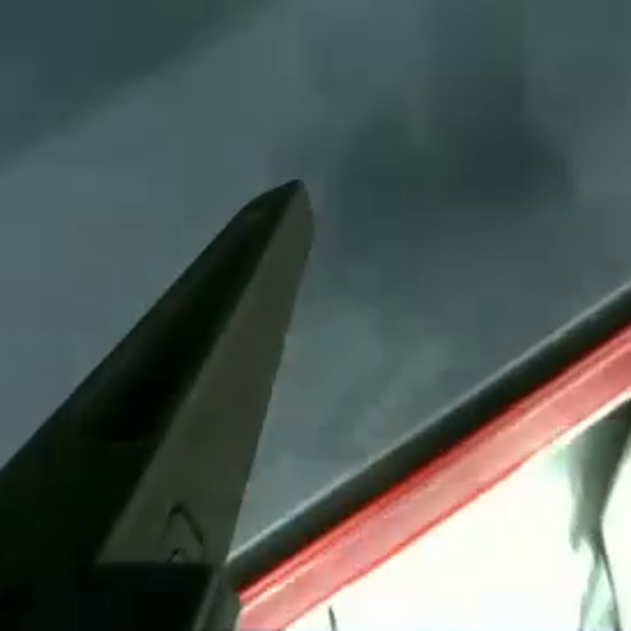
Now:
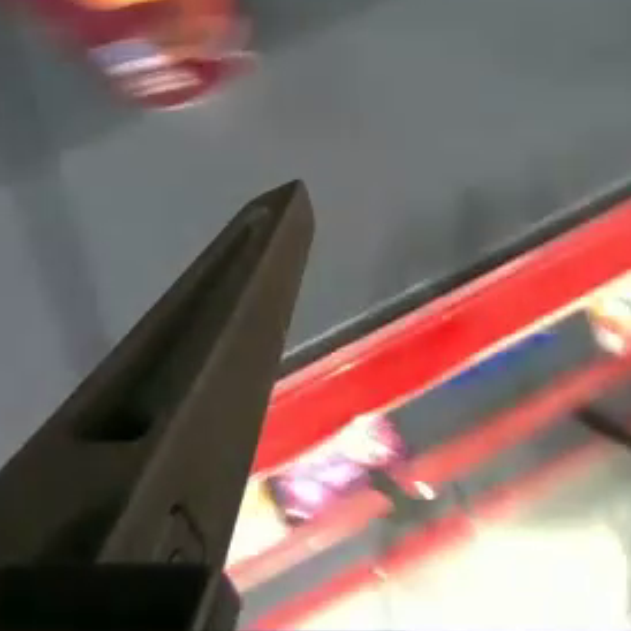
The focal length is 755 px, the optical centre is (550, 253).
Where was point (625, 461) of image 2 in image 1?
hidden
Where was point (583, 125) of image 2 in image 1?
[398, 319]
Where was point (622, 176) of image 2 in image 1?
[460, 398]
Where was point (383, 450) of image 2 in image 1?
hidden
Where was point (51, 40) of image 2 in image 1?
out of view
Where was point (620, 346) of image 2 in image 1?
hidden
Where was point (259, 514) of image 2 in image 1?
hidden
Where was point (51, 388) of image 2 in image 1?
out of view
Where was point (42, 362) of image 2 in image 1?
out of view
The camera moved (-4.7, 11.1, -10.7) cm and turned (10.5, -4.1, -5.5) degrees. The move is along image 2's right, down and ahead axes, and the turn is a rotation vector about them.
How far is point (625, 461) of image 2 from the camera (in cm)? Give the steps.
Match in image 1: hidden, so can't triangulate
Depth: about 108.2 cm
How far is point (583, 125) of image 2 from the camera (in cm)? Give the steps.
Match in image 1: (398, 319)
Lens distortion: small
Corrected for the turn = (398, 319) rotated by (-10.5, 4.1, 5.5) degrees = (437, 448)
Disparity in y = 448 - 125 = 323 px
Pixels from centre = 448 - 253 = 195 px
Depth = (focal length * move down - pixels from centre * move ahead) / disparity = (755 * 11.1 - 195 * (-10.7)) / 323 = (8380.5 - (-2086.5)) / 323 = 10467 / 323 = 32.4 cm
